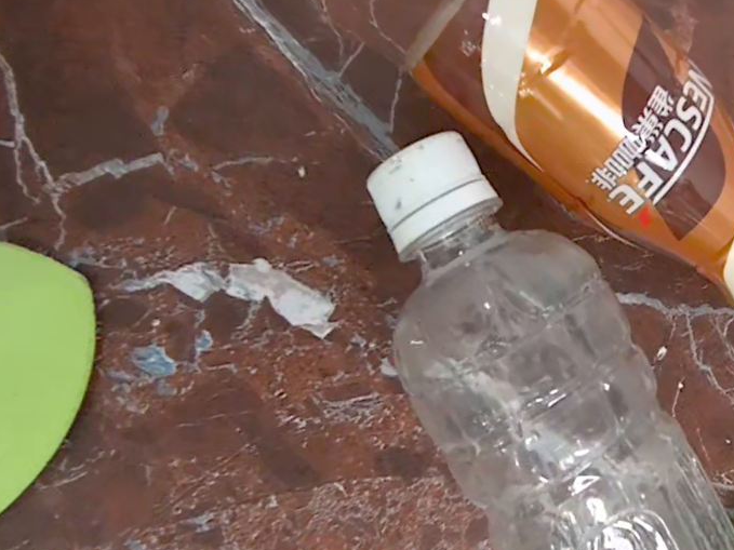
please estimate depth for pixel 248,517
In millimeters, please.
226 millimetres
How far from the camera would you say pixel 69,326 is? In millimeters, please.
226 millimetres
Give the depth of pixel 514,0 relative to the camera. In millimeters, please.
187 millimetres
